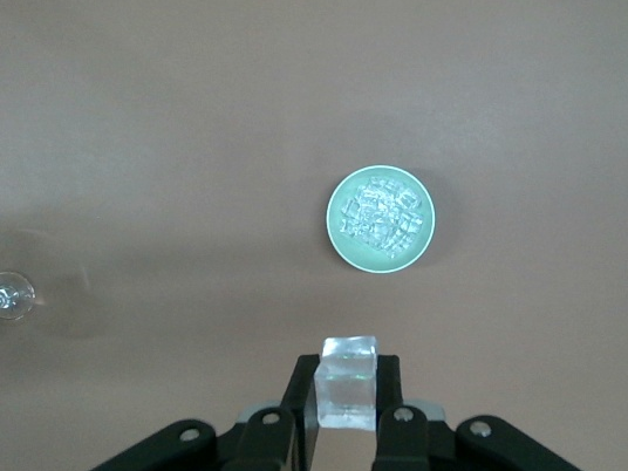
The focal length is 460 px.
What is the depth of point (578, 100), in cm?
59.9
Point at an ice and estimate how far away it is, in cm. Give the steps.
Location: (347, 370)
Edge pixels: (344, 426), (346, 337)
Size in pixels = √((346 − 344)² + (426 − 337)²) = 89 px
Real size ≈ 2.9 cm
Distance from the camera = focal length × real size ÷ size in pixels = 460 × 2.9 ÷ 89 = 15.0 cm
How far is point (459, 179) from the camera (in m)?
0.61
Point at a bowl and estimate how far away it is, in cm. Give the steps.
Location: (360, 254)
Edge pixels: (380, 165), (380, 273)
Size in pixels = 273 − 165 = 108 px
Real size ≈ 13.8 cm
Distance from the camera = focal length × real size ÷ size in pixels = 460 × 13.8 ÷ 108 = 58.8 cm
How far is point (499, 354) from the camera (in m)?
0.63
